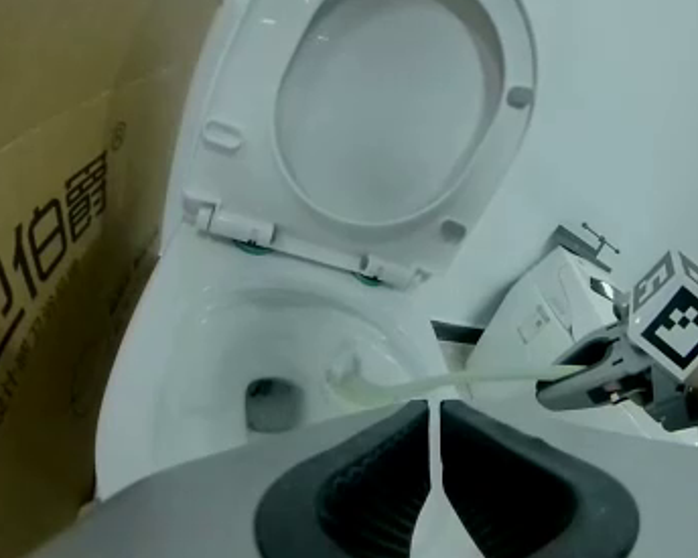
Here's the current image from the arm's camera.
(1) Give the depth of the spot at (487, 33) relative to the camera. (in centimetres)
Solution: 25.6 centimetres
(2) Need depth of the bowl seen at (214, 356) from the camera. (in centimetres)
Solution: 38.5 centimetres
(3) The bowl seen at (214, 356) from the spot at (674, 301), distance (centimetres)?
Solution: 47.4 centimetres
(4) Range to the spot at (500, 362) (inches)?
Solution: 33.4 inches
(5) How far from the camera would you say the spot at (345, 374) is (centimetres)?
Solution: 46.0 centimetres
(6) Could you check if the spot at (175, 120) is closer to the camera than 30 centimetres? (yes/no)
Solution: no
